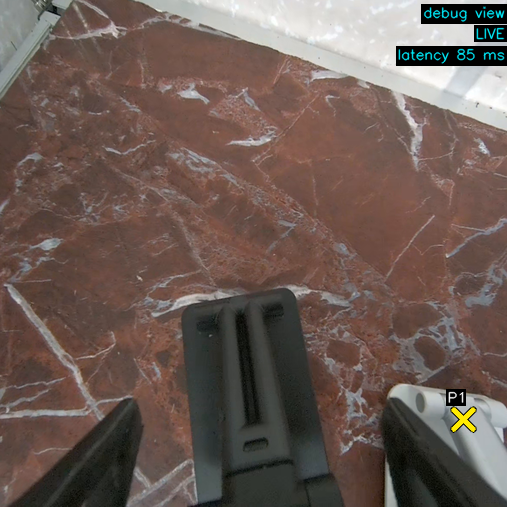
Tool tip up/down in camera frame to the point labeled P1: down
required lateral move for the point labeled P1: right
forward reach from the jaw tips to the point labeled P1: 3.1 centimetres
